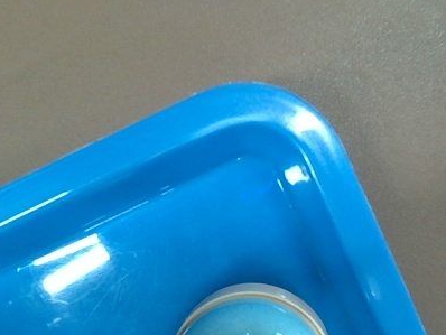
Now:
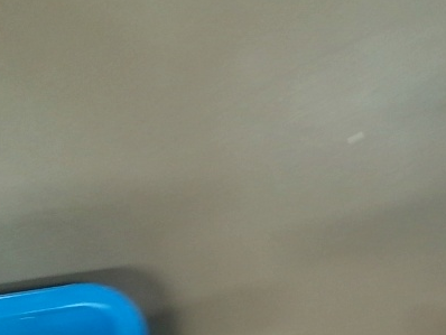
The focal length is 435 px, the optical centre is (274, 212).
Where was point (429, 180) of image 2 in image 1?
out of view
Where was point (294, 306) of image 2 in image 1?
out of view
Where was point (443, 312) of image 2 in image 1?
out of view
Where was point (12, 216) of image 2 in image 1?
[71, 52]
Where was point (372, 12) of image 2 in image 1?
out of view
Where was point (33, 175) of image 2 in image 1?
out of view
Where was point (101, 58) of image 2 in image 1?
out of view
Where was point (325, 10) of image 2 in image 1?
out of view
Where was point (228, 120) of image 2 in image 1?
out of view
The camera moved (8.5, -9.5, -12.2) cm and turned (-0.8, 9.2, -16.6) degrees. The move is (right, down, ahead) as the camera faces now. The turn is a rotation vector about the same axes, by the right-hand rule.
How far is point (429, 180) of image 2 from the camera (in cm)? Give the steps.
In image 1: out of view, so can't triangulate
Depth by eye ≈ 32.0 cm
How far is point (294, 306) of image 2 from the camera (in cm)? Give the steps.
In image 1: out of view, so can't triangulate
Depth by eye ≈ 31.6 cm
